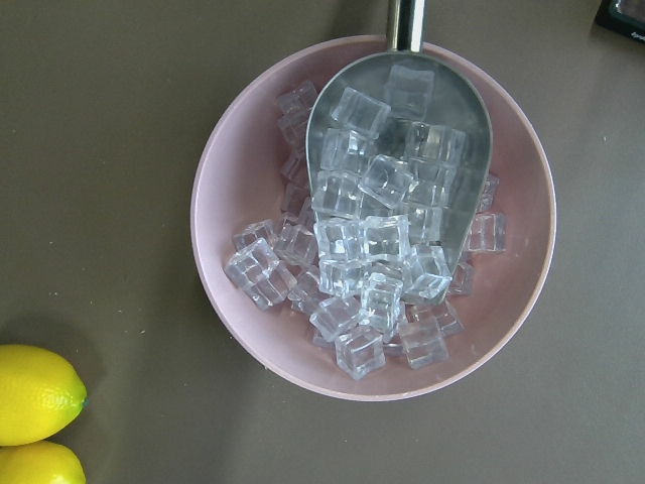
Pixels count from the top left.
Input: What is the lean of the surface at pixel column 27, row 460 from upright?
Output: 27 degrees.
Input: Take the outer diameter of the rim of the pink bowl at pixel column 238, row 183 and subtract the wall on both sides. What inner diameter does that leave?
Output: 193 millimetres.
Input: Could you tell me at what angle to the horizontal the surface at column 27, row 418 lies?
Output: 29 degrees.
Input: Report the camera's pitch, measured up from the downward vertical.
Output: 4 degrees.
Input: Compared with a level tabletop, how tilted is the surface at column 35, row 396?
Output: 38 degrees.
